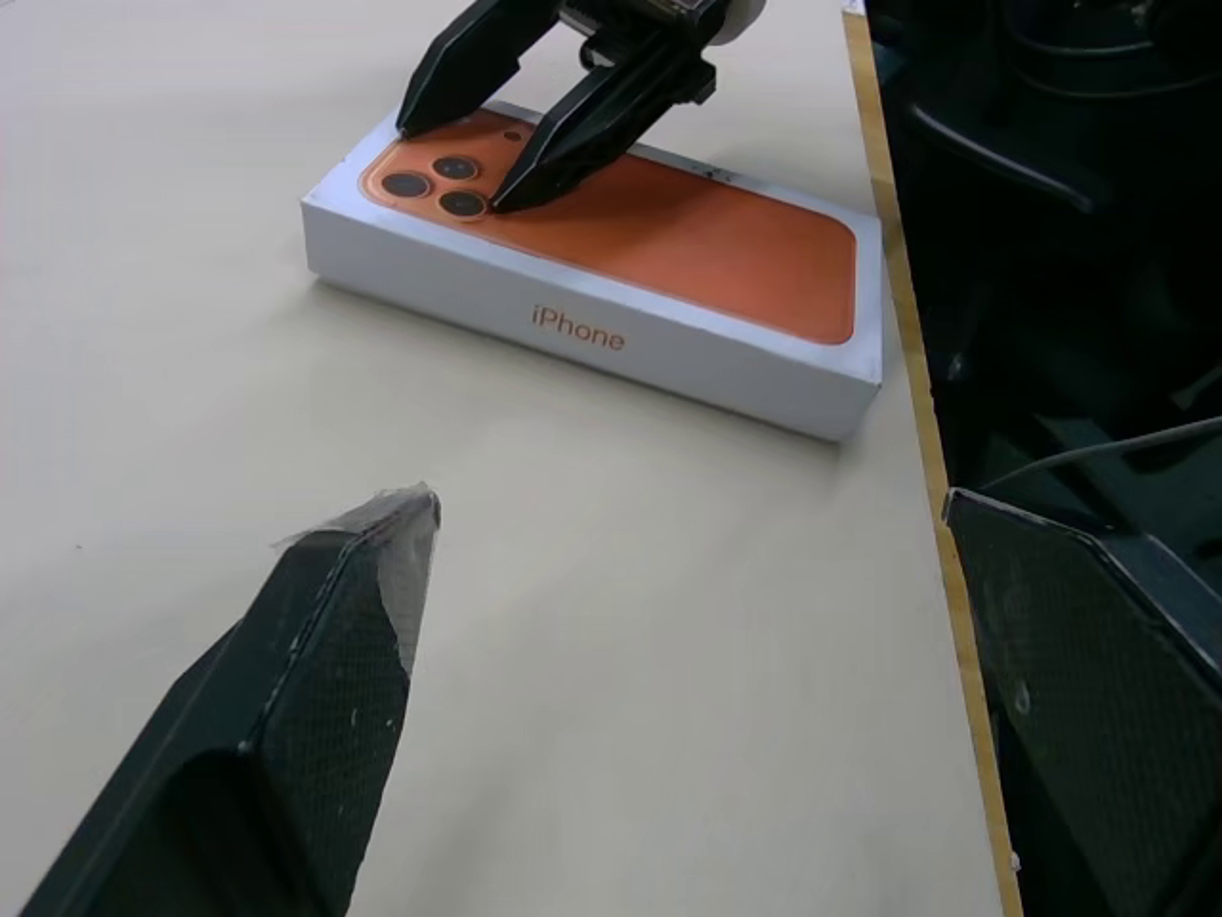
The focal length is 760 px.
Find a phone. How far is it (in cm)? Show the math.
Location: (669, 230)
Endpoints: (391, 144), (854, 288)
Apparent size = sqrt((854 - 391)^2 + (288 - 144)^2) = 485 px
Physical size ≈ 15.4 cm
Distance = focal length * physical size / apparent size = 760 * 15.4 / 485 = 24.1 cm
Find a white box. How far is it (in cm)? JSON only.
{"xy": [426, 266], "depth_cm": 21.5}
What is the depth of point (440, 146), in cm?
24.2
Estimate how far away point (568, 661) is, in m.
0.167
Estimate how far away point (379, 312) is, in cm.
22.0
